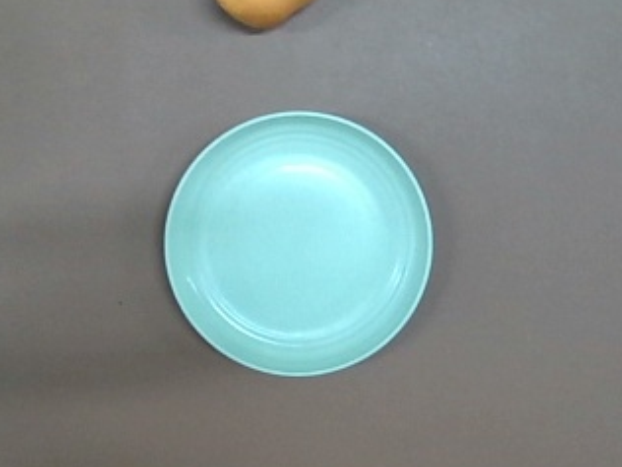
**What's the camera depth reading for the pale green plate at column 300, row 245? [millimeters] No need to be exact. Answer in a sentence.**
The distance between the lens and the pale green plate at column 300, row 245 is 566 mm.

**How far away from the viewer does the spot at column 581, row 357 sit? [millimeters] No need to be exact. Answer in a sentence.**
Measured from the camera, the spot at column 581, row 357 is 596 mm away.

**From the camera, how far is the spot at column 178, row 200? [millimeters] No need to be exact. Answer in a sentence.**
The range from the camera to the spot at column 178, row 200 is 550 mm.

